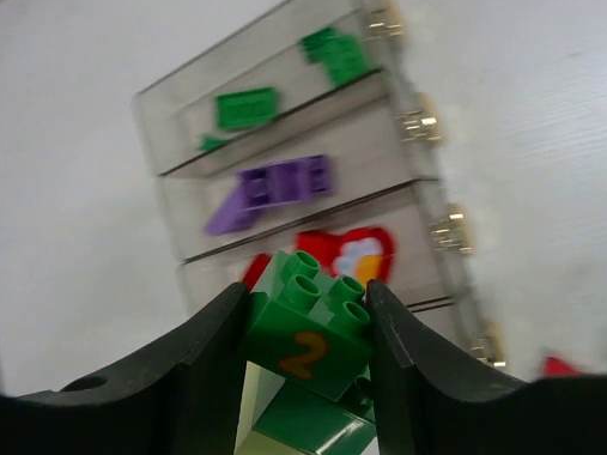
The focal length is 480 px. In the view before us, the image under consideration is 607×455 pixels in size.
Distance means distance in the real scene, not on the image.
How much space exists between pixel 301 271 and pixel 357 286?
2.0 cm

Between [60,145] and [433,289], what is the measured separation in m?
0.477

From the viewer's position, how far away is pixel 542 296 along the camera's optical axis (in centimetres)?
33.0

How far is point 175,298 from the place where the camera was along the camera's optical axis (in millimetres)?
509

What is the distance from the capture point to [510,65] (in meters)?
0.330

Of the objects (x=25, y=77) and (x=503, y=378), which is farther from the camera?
(x=25, y=77)

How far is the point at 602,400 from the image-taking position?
3.2cm

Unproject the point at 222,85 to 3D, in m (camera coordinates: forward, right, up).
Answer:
(0.458, -0.078, 0.136)

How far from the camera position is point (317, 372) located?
12.7cm

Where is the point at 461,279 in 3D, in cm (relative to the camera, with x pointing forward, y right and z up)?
(35.8, 12.1, -4.0)

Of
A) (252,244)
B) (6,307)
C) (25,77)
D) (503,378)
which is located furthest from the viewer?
(6,307)

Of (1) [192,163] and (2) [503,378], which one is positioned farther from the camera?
(1) [192,163]

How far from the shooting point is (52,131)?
0.592 meters

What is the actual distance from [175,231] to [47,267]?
9.07 inches

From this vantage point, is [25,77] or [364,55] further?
[25,77]

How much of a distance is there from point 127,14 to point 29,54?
0.178 m

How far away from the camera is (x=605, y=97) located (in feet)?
0.992

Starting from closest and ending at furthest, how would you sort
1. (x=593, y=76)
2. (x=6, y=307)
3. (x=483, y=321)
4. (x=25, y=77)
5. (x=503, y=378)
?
(x=503, y=378) → (x=593, y=76) → (x=483, y=321) → (x=25, y=77) → (x=6, y=307)

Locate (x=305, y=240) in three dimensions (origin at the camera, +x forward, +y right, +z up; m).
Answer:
(0.387, 0.002, -0.010)

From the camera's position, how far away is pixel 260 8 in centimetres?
43.1

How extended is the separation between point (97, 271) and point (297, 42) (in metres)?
0.355

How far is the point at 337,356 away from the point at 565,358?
274mm

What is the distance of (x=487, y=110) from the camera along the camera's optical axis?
13.39 inches
